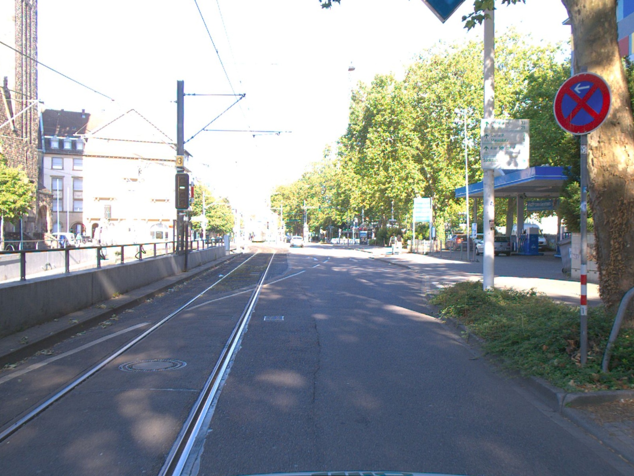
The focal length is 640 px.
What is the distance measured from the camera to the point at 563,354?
6.82m

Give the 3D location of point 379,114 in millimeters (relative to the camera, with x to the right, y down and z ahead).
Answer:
(6269, -11807, 63827)

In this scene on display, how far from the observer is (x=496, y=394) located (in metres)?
6.53

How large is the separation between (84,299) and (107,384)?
572 centimetres

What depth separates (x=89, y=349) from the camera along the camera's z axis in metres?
8.99

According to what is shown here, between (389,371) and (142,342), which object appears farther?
(142,342)

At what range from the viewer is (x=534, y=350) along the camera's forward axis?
285 inches

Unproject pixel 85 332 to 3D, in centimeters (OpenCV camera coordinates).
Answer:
(-371, 144, 1031)

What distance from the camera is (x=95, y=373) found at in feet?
24.6

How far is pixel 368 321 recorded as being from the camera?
12022mm

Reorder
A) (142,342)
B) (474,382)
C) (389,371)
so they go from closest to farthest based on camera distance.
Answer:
(474,382), (389,371), (142,342)

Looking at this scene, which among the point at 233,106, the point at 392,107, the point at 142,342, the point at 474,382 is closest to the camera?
the point at 474,382

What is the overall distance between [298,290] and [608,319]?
1241 cm

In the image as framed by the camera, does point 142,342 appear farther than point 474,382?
Yes

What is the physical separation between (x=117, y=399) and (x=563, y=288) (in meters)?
14.8

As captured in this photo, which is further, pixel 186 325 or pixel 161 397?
pixel 186 325

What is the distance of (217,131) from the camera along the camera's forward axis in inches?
970

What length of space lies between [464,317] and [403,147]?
5343 centimetres

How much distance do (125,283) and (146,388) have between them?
29.6 ft

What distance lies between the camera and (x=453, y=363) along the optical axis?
7996 millimetres

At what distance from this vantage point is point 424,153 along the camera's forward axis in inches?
2572

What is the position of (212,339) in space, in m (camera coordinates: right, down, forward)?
(-1.58, 1.46, 9.75)

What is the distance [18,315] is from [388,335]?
5.49 metres
